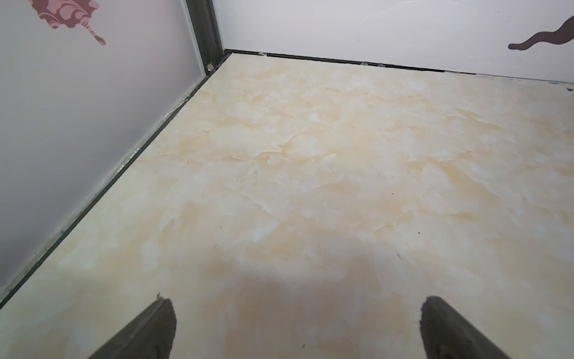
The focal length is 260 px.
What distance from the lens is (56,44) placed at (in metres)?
0.25

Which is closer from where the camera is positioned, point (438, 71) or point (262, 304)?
point (262, 304)

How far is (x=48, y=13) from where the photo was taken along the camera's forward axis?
23.5 cm

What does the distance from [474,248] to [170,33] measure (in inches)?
17.17

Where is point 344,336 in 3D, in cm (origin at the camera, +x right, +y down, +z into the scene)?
(3.6, 9.0, 16.6)

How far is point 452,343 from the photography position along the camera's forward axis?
0.08 m

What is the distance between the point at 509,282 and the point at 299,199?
0.529 ft

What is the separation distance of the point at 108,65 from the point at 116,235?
0.19 metres

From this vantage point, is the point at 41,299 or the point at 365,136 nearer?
the point at 41,299

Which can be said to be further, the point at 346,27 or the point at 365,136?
the point at 346,27

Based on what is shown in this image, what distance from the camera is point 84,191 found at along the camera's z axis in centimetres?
30.2

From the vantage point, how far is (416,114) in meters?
0.30

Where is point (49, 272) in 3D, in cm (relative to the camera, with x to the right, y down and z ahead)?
(-17.4, 6.3, 20.1)

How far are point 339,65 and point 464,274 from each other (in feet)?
1.00

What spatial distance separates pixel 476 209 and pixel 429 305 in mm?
171

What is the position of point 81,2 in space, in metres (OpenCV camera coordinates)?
(-0.205, -0.165, 0.258)

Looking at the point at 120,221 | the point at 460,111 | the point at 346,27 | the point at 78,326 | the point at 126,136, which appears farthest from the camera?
the point at 346,27

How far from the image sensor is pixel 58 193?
27.7cm

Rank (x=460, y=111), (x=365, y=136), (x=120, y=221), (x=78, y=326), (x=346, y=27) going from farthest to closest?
(x=346, y=27) > (x=460, y=111) > (x=365, y=136) > (x=120, y=221) > (x=78, y=326)

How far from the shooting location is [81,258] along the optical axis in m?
0.21

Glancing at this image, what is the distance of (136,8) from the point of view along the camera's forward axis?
0.32 metres

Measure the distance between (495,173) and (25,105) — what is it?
0.43 m

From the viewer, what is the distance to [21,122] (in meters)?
0.24
